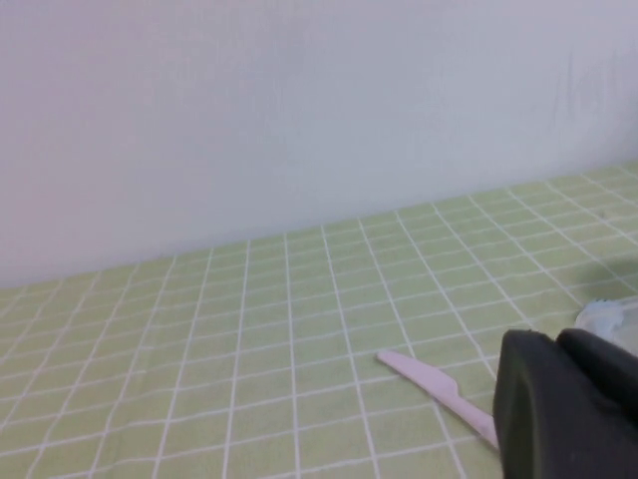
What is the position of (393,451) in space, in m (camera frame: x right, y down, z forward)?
(0.042, 0.121, 0.357)

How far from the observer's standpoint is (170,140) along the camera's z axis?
658mm

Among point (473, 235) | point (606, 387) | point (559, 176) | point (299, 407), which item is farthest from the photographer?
point (559, 176)

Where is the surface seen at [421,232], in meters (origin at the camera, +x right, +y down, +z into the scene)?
(0.108, -0.014, 0.652)

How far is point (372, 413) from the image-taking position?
1.285ft

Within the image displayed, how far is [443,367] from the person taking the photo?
41.9 cm

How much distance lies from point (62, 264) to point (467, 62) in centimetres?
51.0

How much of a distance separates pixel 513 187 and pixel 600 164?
0.336ft

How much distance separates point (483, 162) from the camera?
0.703 metres

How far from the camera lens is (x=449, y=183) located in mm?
711

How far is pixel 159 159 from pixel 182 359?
25.7 cm

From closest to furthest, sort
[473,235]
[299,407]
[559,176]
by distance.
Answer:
[299,407] < [473,235] < [559,176]

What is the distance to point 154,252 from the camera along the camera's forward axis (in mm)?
715

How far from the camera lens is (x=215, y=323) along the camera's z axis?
54.9 centimetres

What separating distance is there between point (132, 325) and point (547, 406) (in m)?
0.542

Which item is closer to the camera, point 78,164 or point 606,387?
point 606,387

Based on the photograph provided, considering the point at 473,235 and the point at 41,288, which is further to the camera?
the point at 41,288

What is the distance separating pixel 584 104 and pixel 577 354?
2.154 ft

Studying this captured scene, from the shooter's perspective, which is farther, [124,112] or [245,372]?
[124,112]

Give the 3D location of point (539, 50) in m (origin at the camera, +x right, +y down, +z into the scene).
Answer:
(0.233, -0.208, 0.652)

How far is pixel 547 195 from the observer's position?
674mm

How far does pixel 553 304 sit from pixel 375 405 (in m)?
0.167

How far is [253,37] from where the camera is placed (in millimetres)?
618
